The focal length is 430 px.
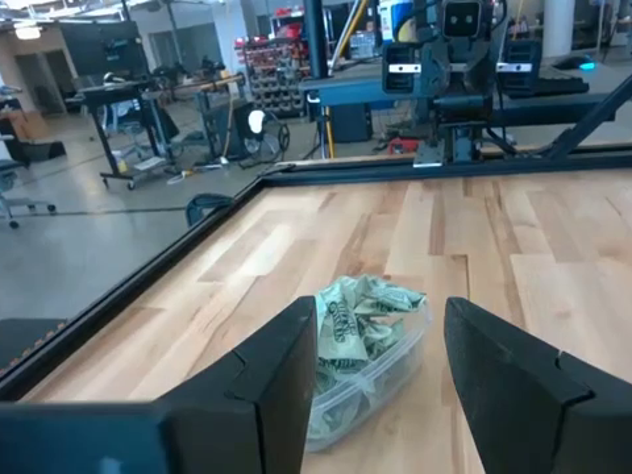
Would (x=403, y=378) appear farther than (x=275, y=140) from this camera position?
No

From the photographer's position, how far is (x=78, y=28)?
315.3 centimetres

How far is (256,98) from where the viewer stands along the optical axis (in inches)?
133.65

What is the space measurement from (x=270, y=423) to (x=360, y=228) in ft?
1.208

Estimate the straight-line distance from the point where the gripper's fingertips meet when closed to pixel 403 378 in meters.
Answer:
0.166

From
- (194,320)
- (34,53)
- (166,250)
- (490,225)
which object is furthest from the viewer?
(34,53)

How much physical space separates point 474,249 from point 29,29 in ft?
15.203

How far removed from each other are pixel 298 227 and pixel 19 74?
4488 millimetres

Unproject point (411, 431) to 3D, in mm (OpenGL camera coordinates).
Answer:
(51, -104, -225)

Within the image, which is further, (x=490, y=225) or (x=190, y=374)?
(x=490, y=225)

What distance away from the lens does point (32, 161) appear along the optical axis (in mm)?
4051

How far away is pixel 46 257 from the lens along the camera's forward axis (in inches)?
94.50

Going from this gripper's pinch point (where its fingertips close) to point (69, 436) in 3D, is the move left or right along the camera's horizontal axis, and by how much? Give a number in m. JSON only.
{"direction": "left", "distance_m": 0.038}

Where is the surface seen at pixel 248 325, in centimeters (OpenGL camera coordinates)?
(-5.1, -6.8, -33.0)

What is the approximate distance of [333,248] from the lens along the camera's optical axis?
0.404 metres

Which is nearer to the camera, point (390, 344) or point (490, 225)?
point (390, 344)

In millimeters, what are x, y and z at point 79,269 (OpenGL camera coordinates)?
(-1176, -162, -2196)

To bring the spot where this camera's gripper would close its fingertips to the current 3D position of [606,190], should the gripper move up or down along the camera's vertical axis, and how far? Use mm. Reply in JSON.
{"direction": "up", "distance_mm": 66}

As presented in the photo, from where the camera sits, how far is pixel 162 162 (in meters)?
3.496

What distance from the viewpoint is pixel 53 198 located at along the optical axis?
3298 mm

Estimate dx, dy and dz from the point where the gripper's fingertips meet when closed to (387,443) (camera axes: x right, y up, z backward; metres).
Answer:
(0.021, -0.089, -0.113)

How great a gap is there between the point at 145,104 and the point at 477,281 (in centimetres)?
371.2

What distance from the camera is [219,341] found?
32.2 centimetres

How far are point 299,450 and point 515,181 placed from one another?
1.431 ft

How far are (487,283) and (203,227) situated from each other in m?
0.307

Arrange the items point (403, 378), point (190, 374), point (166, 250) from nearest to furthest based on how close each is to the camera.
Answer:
point (403, 378)
point (190, 374)
point (166, 250)

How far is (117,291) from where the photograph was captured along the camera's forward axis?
388 millimetres
